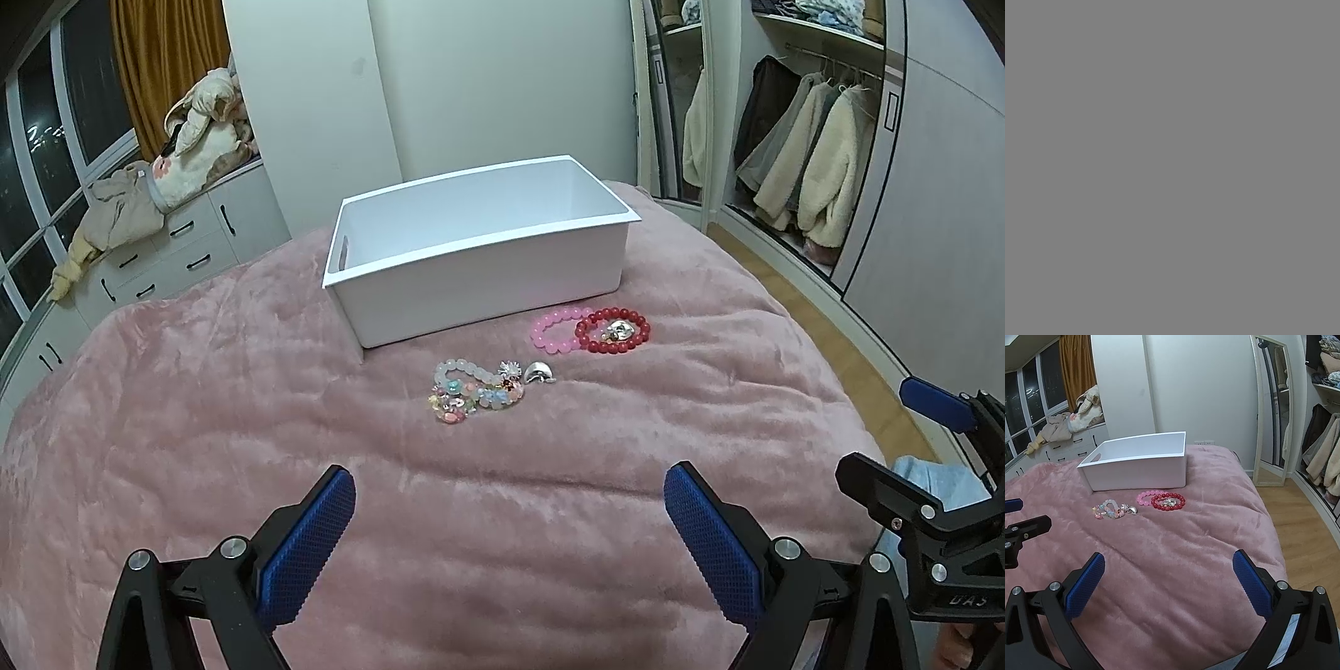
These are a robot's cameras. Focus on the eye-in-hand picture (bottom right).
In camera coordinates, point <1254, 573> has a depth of 0.076 meters.
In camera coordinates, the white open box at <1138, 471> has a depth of 0.376 meters.
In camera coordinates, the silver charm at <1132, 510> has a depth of 0.357 meters.
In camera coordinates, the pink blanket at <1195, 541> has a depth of 0.270 meters.
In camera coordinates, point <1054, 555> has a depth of 0.268 meters.
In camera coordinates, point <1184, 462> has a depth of 0.355 meters.
